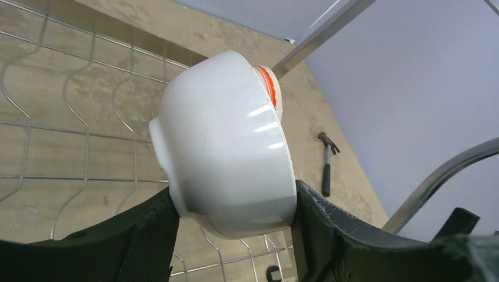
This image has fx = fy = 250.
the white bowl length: 8.4 cm
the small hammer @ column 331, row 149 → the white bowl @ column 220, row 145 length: 54.2 cm
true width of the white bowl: 5.5 cm
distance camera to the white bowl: 10.2 cm
